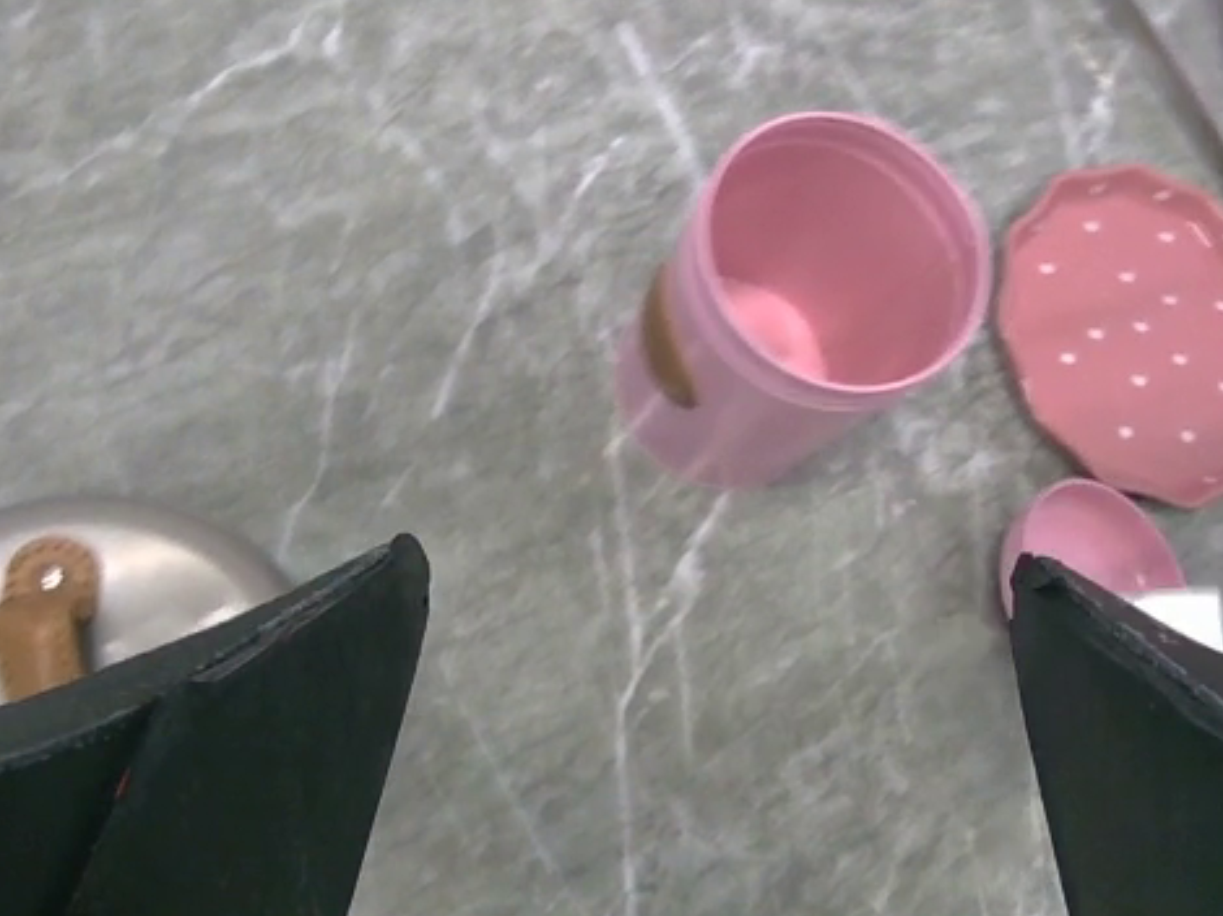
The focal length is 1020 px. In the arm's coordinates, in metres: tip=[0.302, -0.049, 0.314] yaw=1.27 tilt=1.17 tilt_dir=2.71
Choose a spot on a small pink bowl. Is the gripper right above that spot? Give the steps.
Small pink bowl: pixel (1081, 524)
Going straight down, the gripper lands at: (526, 676)
Gap right in the image ≈ 0.274 m
Gap up in the image ≈ 0.083 m
Image right, in the arm's axes = (cos(yaw), sin(yaw)) = (cos(1.27), sin(1.27)) = (0.296, 0.955)
Image up, in the arm's axes = (-sin(yaw), cos(yaw)) = (-0.955, 0.296)
Move = gap right × image right + gap up × image up = 0.274 × (0.296, 0.955) + 0.083 × (-0.955, 0.296) = (0.002, 0.286) m
New position = tip + move = (0.302, -0.049) + (0.002, 0.286) = (0.304, 0.237) m
Distance to move = √(0.002² + 0.286²) = 0.286 m
Lined up (within 0.02 m)? 0.286 ≥ 0.02, so no
